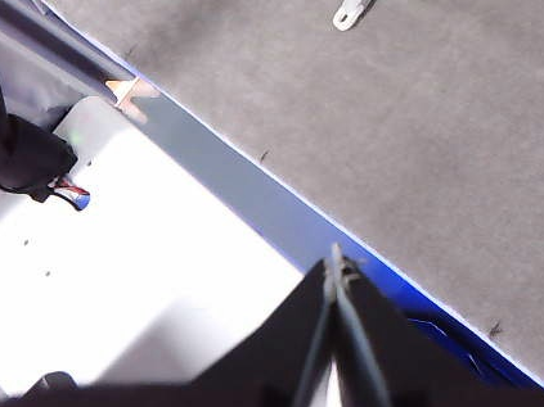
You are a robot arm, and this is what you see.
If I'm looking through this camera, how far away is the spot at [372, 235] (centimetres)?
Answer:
38.8 centimetres
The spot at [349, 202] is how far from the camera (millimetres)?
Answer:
406 millimetres
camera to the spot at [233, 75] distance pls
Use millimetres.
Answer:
504 millimetres
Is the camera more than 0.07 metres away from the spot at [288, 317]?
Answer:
Yes
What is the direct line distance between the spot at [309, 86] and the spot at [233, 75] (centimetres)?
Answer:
8.1 centimetres
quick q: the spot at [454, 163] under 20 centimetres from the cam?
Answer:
No
